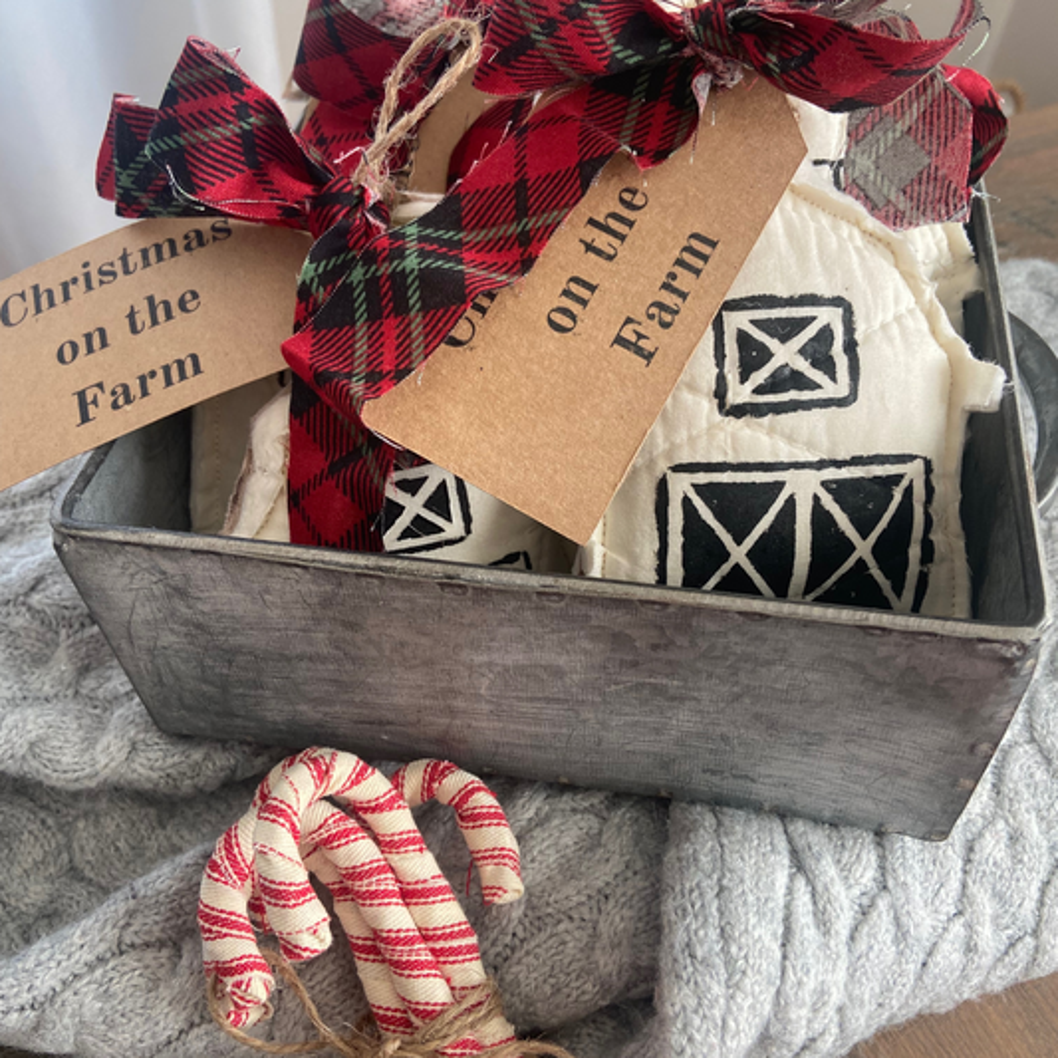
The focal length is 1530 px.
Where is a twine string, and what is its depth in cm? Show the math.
Location: (413, 116)
Endpoints: (362, 183), (465, 18)
Span in the image = √((465 - 362)² + (183 - 18)²) = 195 px
Actual span ≈ 4.3 cm
Depth = focal length × actual span / span in the image = 1530 × 4.3 / 195 = 33.7 cm
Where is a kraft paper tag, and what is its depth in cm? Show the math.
Location: (598, 322)
Endpoints: (463, 477), (789, 104)
Span in the image = √((789 - 463)² + (477 - 104)²) = 495 px
Actual span ≈ 10.7 cm
Depth = focal length × actual span / span in the image = 1530 × 10.7 / 495 = 33.1 cm
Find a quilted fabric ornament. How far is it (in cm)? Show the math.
Location: (816, 419)
Endpoints: (745, 594), (892, 233)
Span in the image = √((892 - 745)² + (594 - 233)²) = 390 px
Actual span ≈ 8.9 cm
Depth = focal length × actual span / span in the image = 1530 × 8.9 / 390 = 34.9 cm
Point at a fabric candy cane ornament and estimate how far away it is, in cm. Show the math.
Location: (366, 904)
Endpoints: (239, 820), (564, 1055)
Span in the image = √((564 - 239)² + (1055 - 820)²) = 401 px
Actual span ≈ 9.1 cm
Depth = focal length × actual span / span in the image = 1530 × 9.1 / 401 = 34.7 cm
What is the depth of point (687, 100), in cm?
33.1
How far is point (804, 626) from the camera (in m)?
0.322
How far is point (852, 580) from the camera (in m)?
0.351
